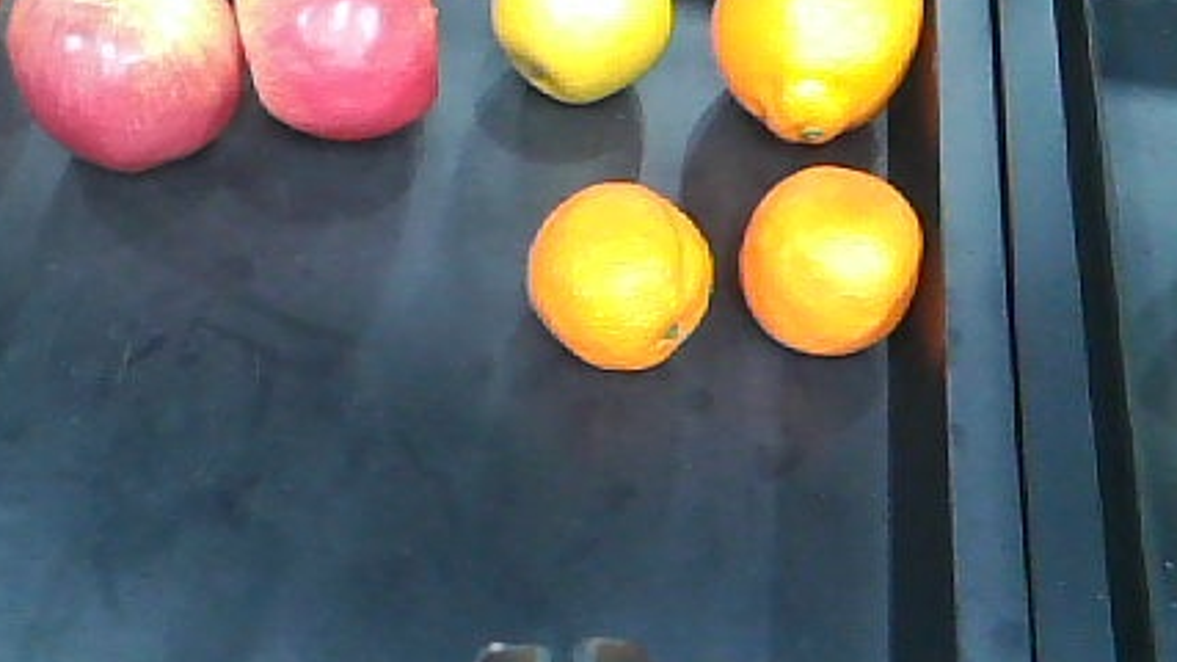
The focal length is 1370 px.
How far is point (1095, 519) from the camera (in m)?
0.478
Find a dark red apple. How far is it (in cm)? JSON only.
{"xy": [334, 9], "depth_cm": 56.4}
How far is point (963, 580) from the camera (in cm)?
46.1
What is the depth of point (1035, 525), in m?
0.475
